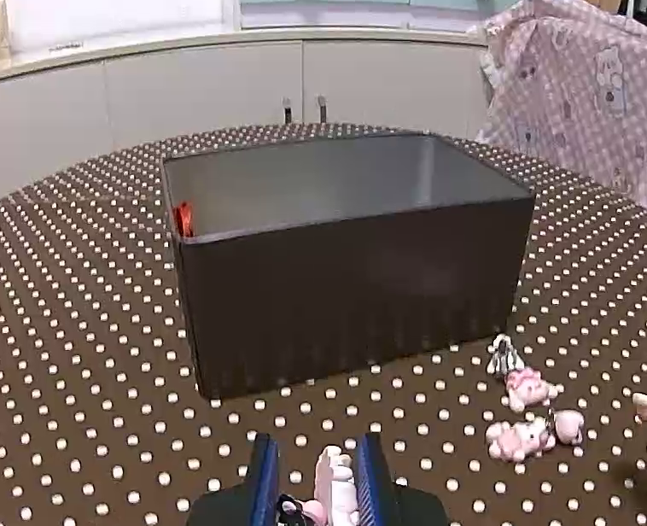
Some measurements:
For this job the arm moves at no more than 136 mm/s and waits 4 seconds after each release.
1. Is the camera closer to the surface at (243, 187) than to the surface at (154, 182)? True or false?
True
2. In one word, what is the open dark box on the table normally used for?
Storage
3. Find the distance between the surface at (387, 280) and the camera. (in cm) No need to be exact. Leave out the unit.
19
4. In this image, which is closer: the brown polka-dot tablecloth @ (15, 388) or the spot @ (337, 492)?
spot @ (337, 492)
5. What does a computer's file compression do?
It makes files take up less storage space by encoding their data more efficiently.
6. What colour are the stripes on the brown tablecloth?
The tablecloth has no stripes; it is patterned with white dots.
7. Now find how far the surface at (387, 280) is from the brown polka-dot tablecloth @ (15, 388). (in cm) No need to be exact. Leave out the unit.
16
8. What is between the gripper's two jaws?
A small pink and white trinket with a dark part beside it is between the jaws.
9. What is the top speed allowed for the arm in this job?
The arm may move at up to 136 mm/s.
